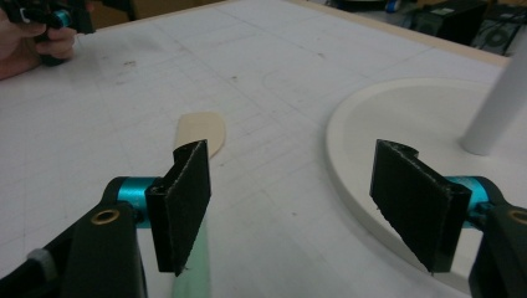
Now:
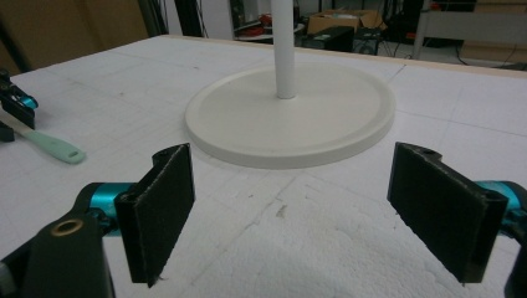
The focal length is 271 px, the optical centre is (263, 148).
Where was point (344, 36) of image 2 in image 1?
[472, 12]
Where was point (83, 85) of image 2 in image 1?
[192, 53]
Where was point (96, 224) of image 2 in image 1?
on the gripper
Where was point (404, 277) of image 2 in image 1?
out of view
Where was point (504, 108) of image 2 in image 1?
out of view
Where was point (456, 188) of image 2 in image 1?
on the gripper
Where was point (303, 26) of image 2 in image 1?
out of view
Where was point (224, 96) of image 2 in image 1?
[375, 122]
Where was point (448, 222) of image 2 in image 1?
on the gripper
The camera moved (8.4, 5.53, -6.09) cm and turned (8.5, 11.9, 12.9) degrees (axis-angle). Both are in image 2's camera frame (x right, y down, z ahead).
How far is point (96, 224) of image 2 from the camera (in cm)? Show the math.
Same point in image 1: it moves with the camera, so can't triangulate
Depth by eye ≈ 5.9 cm
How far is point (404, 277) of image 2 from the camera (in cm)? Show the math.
Same point in image 1: out of view, so can't triangulate
Depth by eye ≈ 12.8 cm
